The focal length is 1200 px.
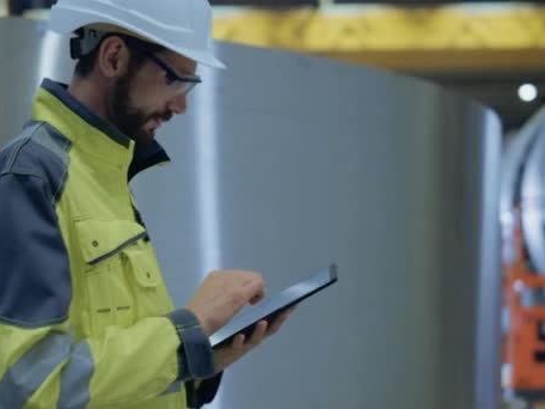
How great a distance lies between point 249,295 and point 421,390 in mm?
1594

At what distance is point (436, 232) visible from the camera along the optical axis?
9.57ft

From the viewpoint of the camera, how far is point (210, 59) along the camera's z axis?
1393 millimetres

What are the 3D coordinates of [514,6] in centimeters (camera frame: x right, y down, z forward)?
(256, -210, 1275)

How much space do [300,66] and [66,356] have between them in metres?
1.49

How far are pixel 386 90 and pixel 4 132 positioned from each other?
93cm

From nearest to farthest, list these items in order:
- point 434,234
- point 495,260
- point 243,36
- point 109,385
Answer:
1. point 109,385
2. point 434,234
3. point 495,260
4. point 243,36

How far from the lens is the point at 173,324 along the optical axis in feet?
4.14

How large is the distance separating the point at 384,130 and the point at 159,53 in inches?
57.7

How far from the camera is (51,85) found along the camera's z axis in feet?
4.44

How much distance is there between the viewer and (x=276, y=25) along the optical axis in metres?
12.4

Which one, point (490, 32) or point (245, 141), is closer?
point (245, 141)

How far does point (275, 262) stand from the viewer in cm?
253

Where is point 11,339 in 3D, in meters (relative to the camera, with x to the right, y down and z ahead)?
(-0.25, 0.13, 1.17)

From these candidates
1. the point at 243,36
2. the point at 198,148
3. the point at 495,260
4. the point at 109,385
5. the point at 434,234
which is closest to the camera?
the point at 109,385

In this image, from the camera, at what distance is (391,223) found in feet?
9.06

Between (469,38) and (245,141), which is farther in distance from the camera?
(469,38)

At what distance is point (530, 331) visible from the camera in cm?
677

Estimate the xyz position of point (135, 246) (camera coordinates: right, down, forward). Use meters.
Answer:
(-0.15, 0.05, 1.33)

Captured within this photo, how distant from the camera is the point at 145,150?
1431mm

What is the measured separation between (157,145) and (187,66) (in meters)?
0.13

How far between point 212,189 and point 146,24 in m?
1.13

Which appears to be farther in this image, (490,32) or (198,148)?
(490,32)
